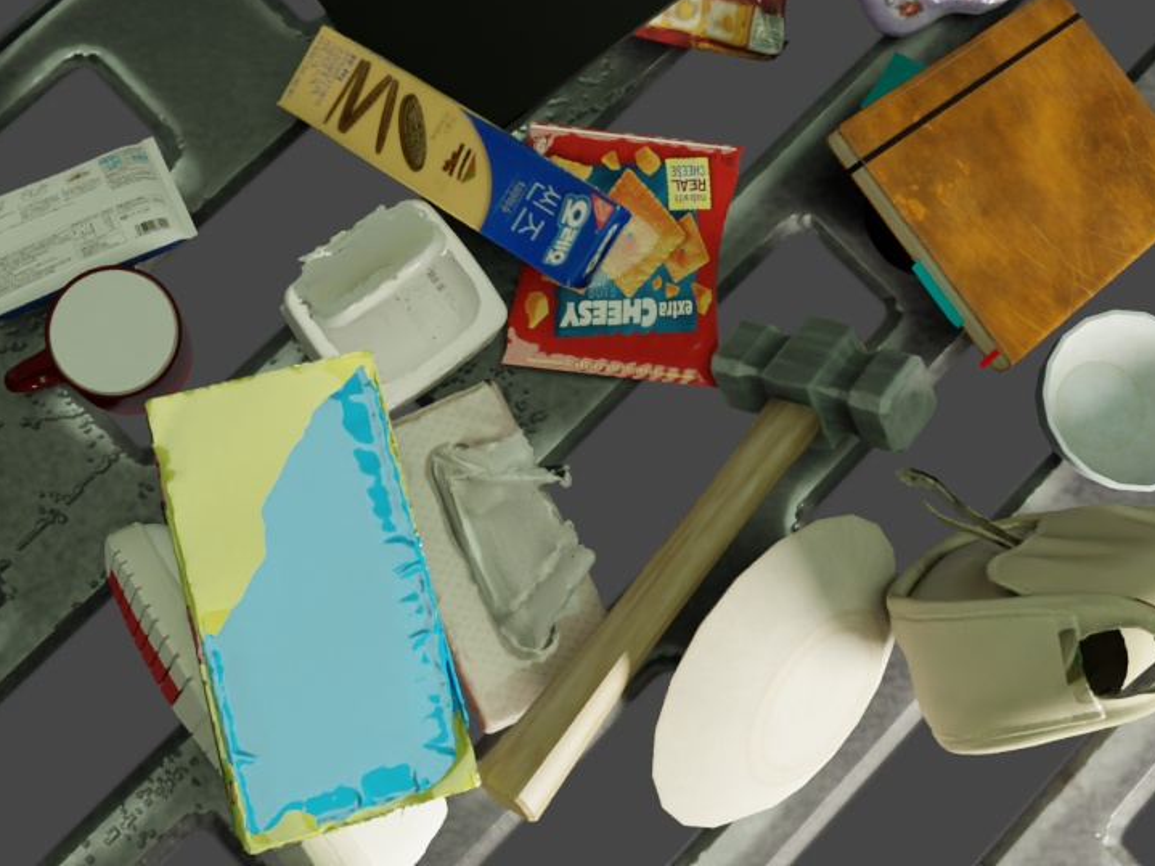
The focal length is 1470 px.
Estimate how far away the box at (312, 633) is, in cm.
72.9
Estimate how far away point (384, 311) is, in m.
0.766
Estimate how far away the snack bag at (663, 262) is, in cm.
87.5
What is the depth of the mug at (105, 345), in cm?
82.4
